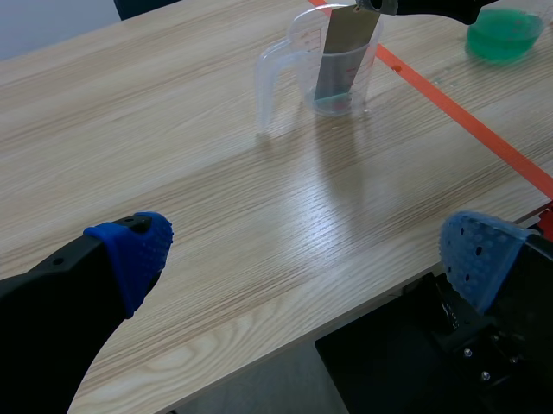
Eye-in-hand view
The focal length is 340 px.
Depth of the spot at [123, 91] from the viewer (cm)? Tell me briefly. Looks like 45.6 cm.
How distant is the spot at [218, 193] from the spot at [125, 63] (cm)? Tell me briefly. roughly 29.9 cm
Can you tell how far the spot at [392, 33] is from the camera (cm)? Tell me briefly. It's about 45.9 cm away.
